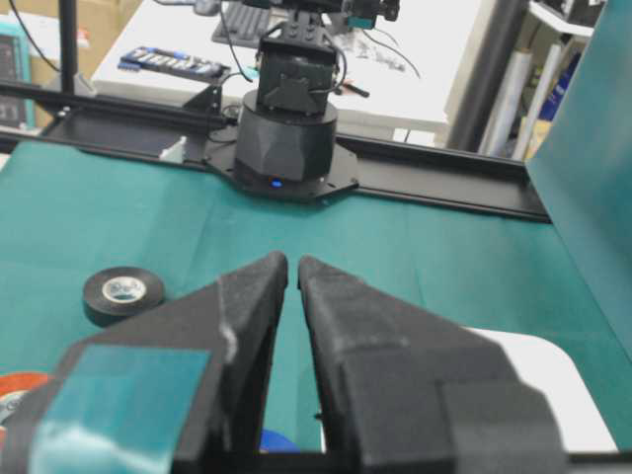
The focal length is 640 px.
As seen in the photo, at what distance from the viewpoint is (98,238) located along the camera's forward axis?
659 millimetres

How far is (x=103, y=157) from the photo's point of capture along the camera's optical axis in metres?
0.813

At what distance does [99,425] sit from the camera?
77 mm

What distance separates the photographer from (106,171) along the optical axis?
78.3cm

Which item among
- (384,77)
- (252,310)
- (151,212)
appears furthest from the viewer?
(384,77)

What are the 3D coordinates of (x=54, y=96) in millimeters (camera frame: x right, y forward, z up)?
(-374, 934, 219)

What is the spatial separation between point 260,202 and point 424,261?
0.685 feet

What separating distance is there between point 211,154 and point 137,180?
0.107 m

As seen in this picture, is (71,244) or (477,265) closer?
(71,244)

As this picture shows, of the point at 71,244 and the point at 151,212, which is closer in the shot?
the point at 71,244

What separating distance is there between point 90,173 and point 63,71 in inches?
9.67

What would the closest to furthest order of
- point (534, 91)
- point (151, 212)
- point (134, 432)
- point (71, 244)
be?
point (134, 432), point (71, 244), point (151, 212), point (534, 91)

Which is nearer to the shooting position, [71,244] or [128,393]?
[128,393]

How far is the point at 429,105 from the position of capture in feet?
4.256

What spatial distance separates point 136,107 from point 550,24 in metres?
1.857

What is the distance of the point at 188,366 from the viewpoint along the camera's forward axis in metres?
0.086

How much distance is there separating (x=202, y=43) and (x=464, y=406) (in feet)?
4.351

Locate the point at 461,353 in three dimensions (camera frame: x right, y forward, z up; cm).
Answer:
(2.0, 8.8, -1.5)

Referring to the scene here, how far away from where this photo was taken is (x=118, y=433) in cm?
7.7

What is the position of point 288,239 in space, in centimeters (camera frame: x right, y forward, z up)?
(-2.6, 72.0, 0.8)

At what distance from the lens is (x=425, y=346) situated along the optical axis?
0.299ft

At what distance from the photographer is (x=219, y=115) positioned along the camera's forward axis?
0.962m

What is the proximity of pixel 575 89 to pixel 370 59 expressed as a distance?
707 mm
